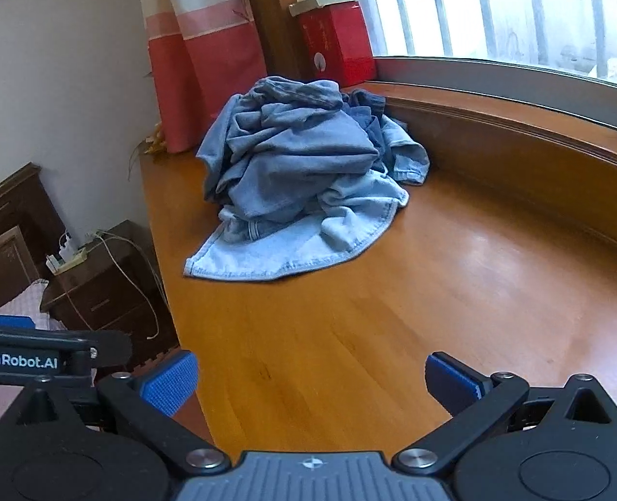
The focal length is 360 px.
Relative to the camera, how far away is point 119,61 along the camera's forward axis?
1.061 metres

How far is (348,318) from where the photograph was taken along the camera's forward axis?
0.283 meters

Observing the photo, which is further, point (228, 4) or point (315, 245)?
point (228, 4)

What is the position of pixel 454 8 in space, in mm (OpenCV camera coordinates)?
(257, -439, 504)

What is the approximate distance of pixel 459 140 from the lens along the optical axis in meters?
0.417

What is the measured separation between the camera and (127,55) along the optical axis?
3.494 ft

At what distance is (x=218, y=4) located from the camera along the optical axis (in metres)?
0.686

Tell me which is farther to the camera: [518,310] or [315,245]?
[315,245]

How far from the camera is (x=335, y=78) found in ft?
2.217

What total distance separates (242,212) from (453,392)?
0.348m

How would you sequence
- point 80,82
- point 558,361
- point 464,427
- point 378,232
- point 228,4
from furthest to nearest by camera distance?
point 80,82, point 228,4, point 378,232, point 558,361, point 464,427

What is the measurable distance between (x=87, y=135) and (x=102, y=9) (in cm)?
48.6

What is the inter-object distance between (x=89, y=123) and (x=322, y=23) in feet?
3.195

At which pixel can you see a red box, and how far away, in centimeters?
[335, 42], 62.0 centimeters

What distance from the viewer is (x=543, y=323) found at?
222 millimetres

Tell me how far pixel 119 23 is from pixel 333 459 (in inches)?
57.14

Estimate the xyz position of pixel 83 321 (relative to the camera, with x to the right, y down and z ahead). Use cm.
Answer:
(-79.1, 24.0, 107.3)

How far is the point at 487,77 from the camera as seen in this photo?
1.473 ft

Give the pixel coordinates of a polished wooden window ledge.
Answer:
[440, 287]
